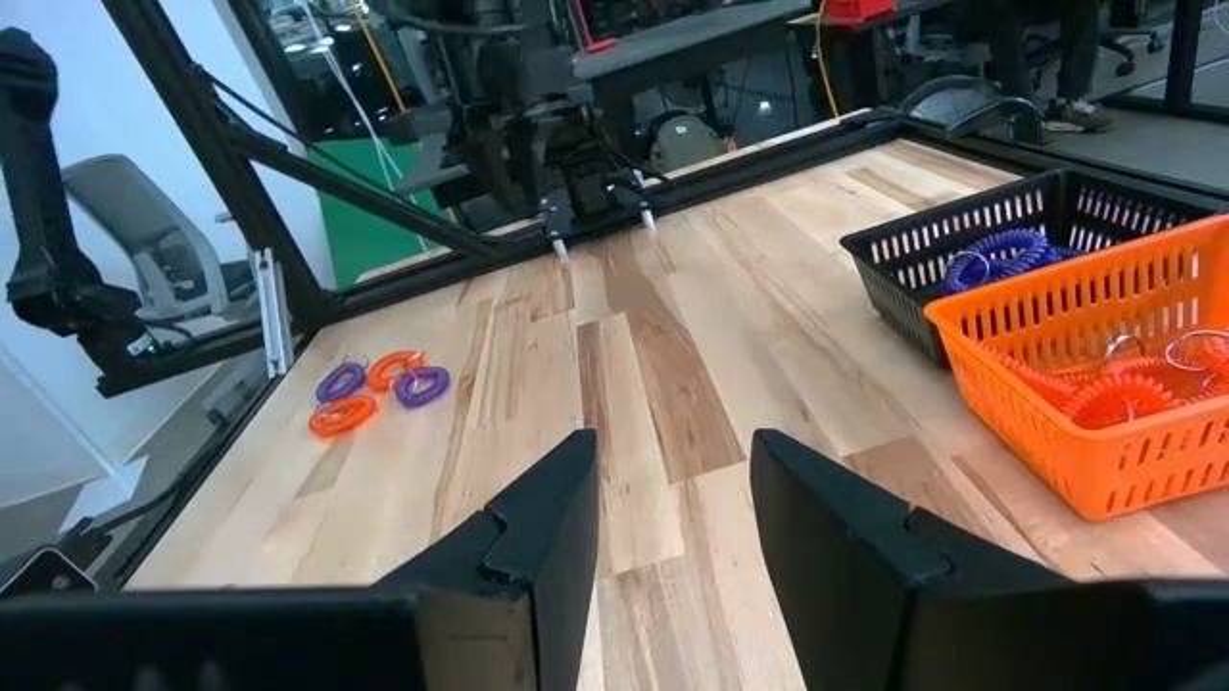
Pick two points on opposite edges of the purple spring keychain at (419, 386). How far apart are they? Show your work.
Actual size ≈ 4.2 cm
Edge pixels: (399, 397), (447, 373)
Size in the image = sqrt((447 - 399)^2 + (397 - 373)^2) = 54 px
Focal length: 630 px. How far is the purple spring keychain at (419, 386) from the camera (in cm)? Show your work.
Distance = focal length * actual size / size in the image = 630 * 4.2 / 54 = 49.0 cm
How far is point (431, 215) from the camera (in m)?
0.722
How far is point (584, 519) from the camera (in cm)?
8.4
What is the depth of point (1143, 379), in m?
0.259
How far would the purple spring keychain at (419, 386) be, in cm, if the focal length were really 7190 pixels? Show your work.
Distance = focal length * actual size / size in the image = 7190 * 4.2 / 54 = 559.2 cm
